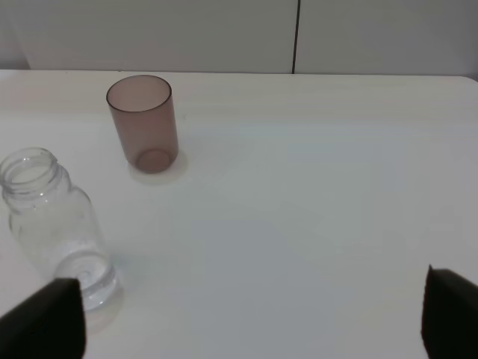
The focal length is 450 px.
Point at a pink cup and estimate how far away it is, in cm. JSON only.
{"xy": [144, 124], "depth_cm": 48.6}
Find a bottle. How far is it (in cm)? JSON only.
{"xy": [56, 224], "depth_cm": 35.3}
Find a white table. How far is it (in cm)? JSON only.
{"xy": [314, 224], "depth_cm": 48.3}
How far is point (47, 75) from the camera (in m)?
0.707
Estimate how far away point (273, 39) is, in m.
0.660
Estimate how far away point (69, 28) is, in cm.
66.6
